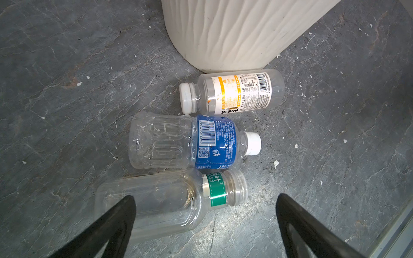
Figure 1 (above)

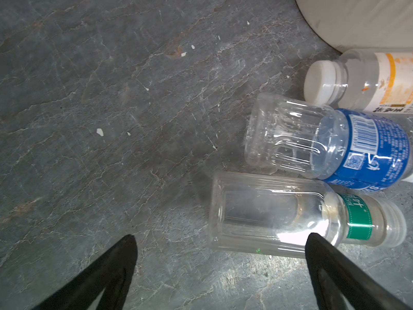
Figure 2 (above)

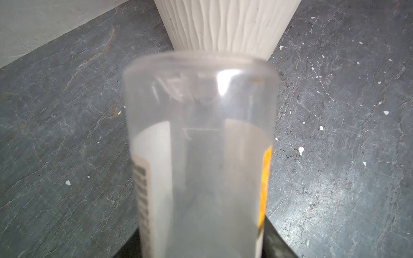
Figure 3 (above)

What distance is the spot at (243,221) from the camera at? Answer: It's about 0.067 m away.
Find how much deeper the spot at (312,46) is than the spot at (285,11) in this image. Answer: I'd say 0.117 m.
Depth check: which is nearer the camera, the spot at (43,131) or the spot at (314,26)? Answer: The spot at (43,131) is the nearer one.
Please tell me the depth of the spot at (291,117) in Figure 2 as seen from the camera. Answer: 0.130 m from the camera.
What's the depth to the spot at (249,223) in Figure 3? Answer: Its depth is about 0.065 m.
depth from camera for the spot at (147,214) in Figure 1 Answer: 0.141 m.
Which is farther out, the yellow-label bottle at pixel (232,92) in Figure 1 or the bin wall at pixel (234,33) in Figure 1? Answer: I'd go with the yellow-label bottle.
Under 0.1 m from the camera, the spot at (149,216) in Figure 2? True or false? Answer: false
